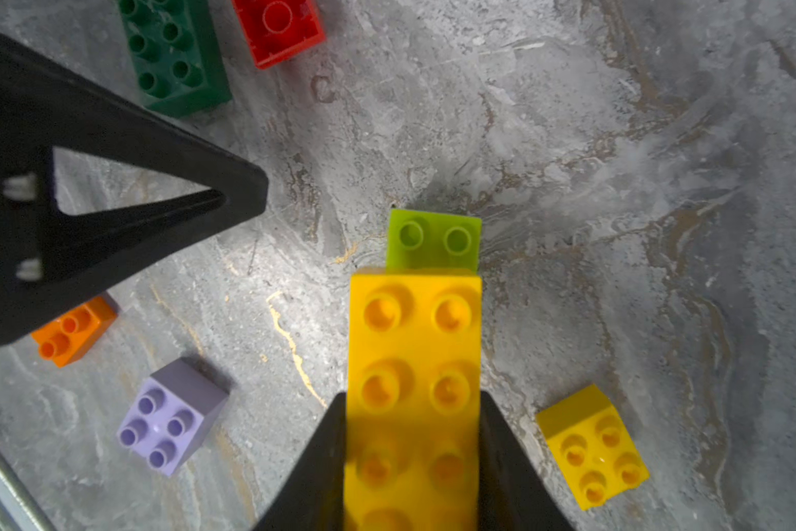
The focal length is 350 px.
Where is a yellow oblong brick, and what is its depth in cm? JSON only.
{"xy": [416, 336], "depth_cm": 8.1}
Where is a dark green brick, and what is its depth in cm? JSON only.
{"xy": [167, 26], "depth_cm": 14.9}
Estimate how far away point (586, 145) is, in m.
0.164
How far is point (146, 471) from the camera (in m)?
0.176
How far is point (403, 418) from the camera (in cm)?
7.9
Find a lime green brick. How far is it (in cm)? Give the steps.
Location: (434, 241)
Endpoints: (388, 240), (479, 249)
Apparent size = √((479 − 388)² + (249 − 240)²) = 91 px
Actual size ≈ 3.2 cm
Distance = focal length × actual size / apparent size = 350 × 3.2 / 91 = 12.3 cm
